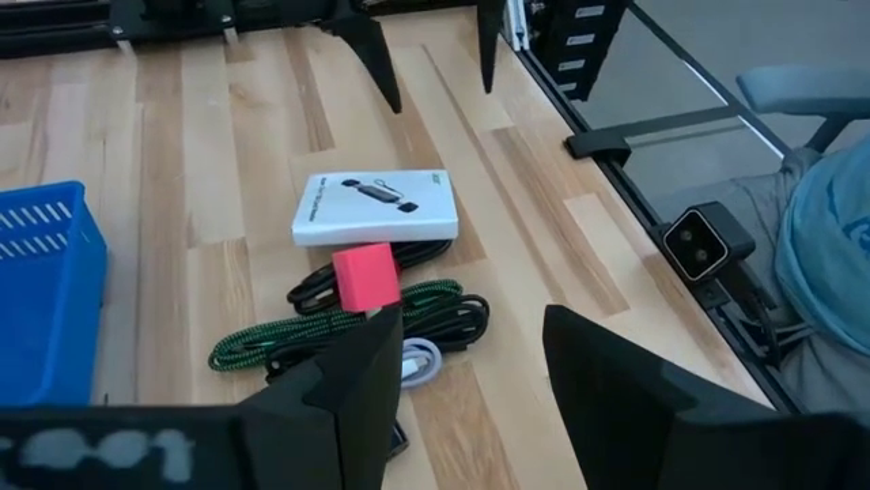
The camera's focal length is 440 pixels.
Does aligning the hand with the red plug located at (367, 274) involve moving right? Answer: No
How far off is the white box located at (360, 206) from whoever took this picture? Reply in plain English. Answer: Relative to the camera, the white box located at (360, 206) sits at a depth of 0.327 m.
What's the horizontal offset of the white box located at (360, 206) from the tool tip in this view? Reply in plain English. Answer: To be in line with the white box located at (360, 206), the fingertips should slide 0.068 m left.
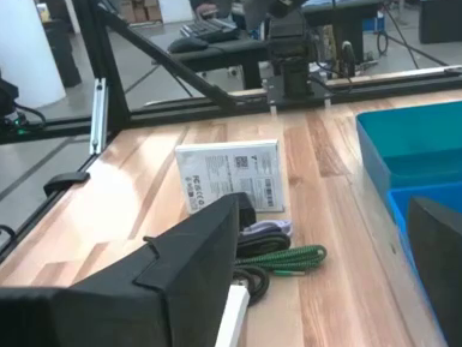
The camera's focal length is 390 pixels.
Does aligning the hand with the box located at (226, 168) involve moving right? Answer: No
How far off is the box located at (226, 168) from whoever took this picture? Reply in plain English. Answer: Relative to the camera, the box located at (226, 168) sits at a depth of 0.442 m.
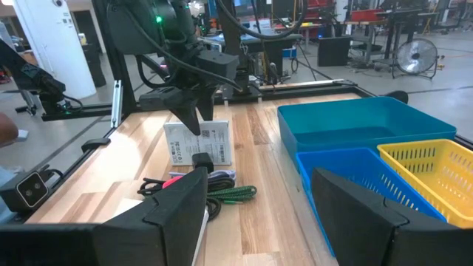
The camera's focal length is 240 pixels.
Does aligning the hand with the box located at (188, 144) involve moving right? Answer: No
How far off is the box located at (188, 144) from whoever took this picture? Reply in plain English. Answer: Relative to the camera, the box located at (188, 144) sits at a depth of 0.445 m.
